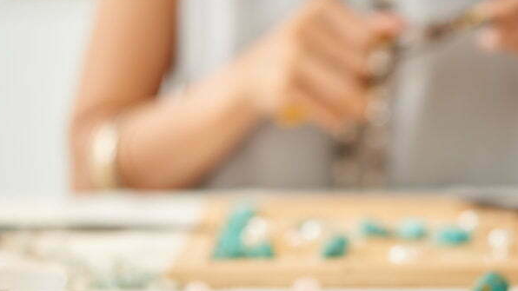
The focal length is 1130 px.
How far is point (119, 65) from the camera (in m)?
1.122
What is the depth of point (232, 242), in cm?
74.9
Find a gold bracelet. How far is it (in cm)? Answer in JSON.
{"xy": [104, 156], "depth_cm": 104.0}
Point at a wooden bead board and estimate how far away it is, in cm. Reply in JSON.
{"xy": [374, 254], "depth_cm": 75.8}
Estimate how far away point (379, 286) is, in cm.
71.4
